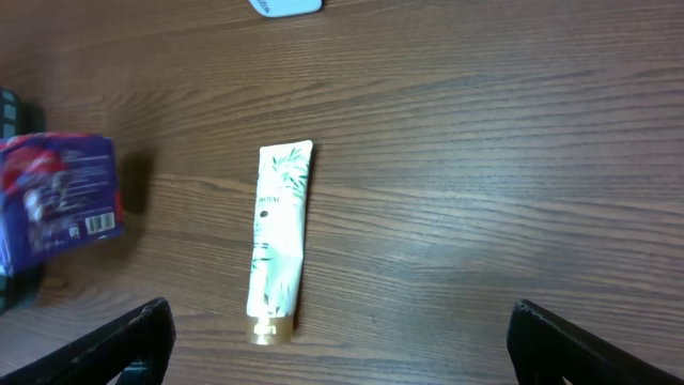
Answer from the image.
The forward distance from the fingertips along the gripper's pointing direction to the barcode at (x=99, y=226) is 26.3 cm.
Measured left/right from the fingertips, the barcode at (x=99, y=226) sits 27.2 cm left.
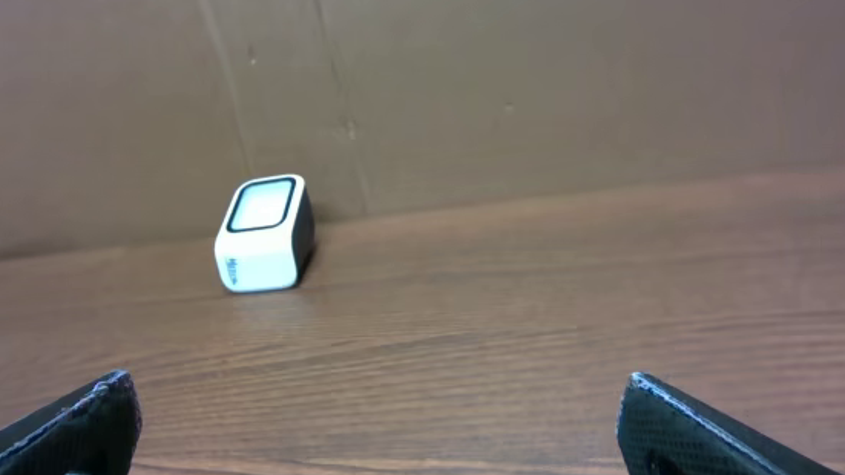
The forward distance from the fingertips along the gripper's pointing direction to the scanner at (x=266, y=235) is 39.8 cm.
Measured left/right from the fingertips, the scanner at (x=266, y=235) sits 11.8 cm left.
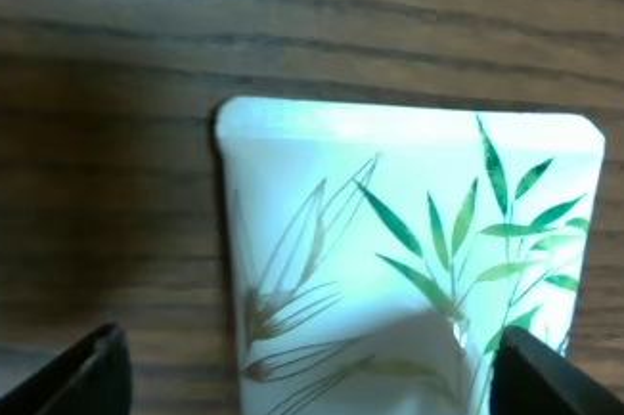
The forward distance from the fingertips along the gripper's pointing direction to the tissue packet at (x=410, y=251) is 3.6 cm.
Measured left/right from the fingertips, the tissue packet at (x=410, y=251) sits 2.1 cm right.
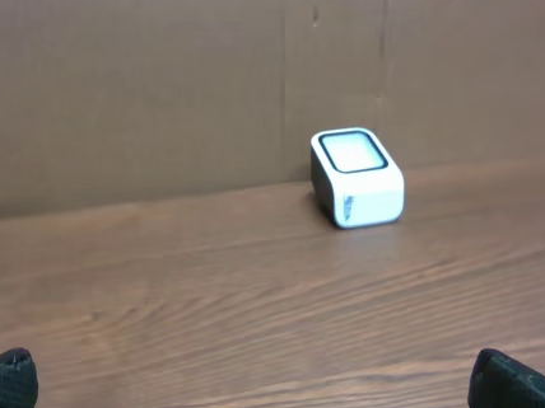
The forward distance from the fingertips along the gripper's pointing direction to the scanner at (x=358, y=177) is 40.0 cm.
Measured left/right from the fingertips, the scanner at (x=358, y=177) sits 13.4 cm right.
